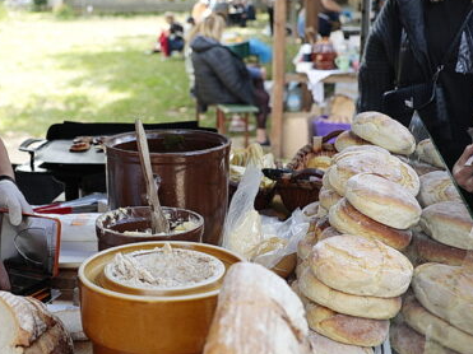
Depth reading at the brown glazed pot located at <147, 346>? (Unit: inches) 41.2 inches
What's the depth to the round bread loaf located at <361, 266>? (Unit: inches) 50.0 inches
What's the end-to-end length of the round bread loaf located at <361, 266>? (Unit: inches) 5.7 inches
